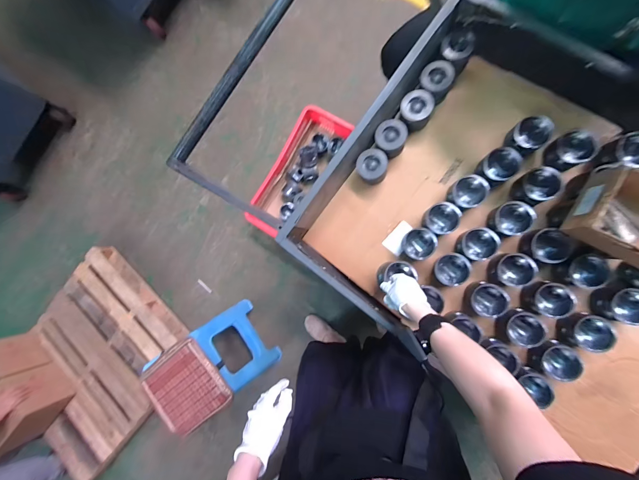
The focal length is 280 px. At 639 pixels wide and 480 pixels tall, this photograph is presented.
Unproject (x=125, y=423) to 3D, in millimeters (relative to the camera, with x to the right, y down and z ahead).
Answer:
(-966, 910, 1388)

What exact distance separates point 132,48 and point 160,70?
284 mm

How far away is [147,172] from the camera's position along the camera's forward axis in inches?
61.78

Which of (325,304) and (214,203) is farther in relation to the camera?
(214,203)

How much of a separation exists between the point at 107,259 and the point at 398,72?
1.676m

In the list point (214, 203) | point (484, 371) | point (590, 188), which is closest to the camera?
point (484, 371)

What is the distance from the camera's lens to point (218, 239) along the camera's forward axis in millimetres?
1506

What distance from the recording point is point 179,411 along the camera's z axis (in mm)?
1007

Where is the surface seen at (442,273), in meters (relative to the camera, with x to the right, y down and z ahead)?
(0.330, 0.089, 0.746)

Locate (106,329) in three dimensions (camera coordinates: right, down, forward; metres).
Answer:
(-1.112, 0.468, 1.459)

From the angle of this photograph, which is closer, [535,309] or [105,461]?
[535,309]

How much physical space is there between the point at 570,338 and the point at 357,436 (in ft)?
2.022

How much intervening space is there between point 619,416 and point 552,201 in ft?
1.754

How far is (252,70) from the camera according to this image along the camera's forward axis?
4.528ft

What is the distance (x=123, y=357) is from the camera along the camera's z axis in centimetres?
142.4

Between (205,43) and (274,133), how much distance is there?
2.160 ft

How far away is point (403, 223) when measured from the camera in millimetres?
820

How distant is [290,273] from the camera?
57.08 inches

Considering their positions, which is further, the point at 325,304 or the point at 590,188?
the point at 325,304

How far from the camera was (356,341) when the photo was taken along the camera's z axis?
1.157 meters

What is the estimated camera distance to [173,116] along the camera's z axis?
1.534 m

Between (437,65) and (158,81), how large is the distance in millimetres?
1398

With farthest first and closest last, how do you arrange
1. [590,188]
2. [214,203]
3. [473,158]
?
[214,203] > [473,158] > [590,188]
